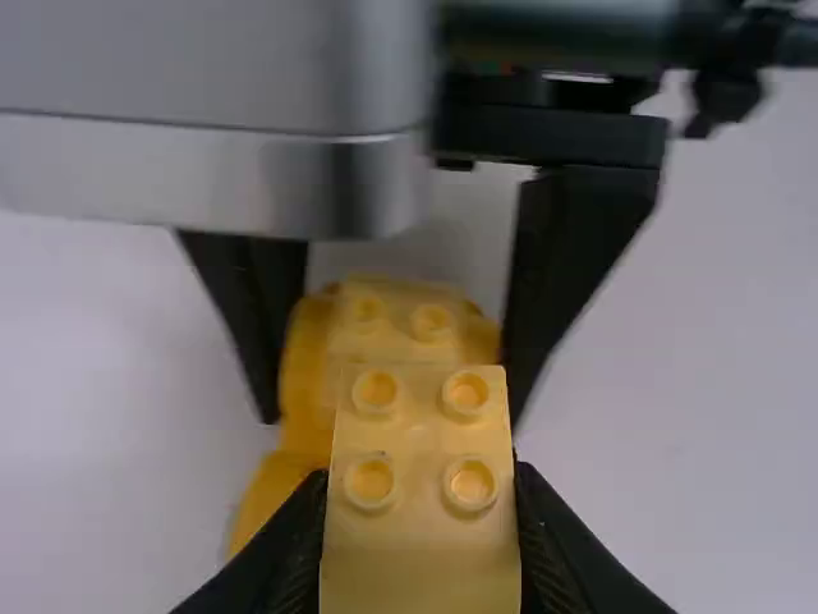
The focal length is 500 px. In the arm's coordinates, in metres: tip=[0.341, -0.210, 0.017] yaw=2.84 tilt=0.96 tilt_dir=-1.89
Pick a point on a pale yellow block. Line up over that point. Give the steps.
Pale yellow block: pixel (419, 557)
Spot straight below the gripper: (422, 493)
Offset right in the picture ≈ -0.001 m
Offset up in the picture ≈ -0.012 m
Picture right, in the arm's axes = (cos(yaw), sin(yaw)) = (cos(2.84), sin(2.84)) = (-0.955, 0.297)
Picture up, in the arm's axes = (-sin(yaw), cos(yaw)) = (-0.297, -0.955)
Move = offset right × picture right + offset up × picture up = -0.001 × (-0.955, 0.297) + (-0.012) × (-0.297, -0.955) = (0.005, 0.011) m
Target = tip + move = (0.341, -0.210) + (0.005, 0.011) = (0.346, -0.199) m
Distance to move = √(0.005² + 0.011²) = 0.012 m
Lined up before the move (within 0.02 m)? 0.012 < 0.02, so yes
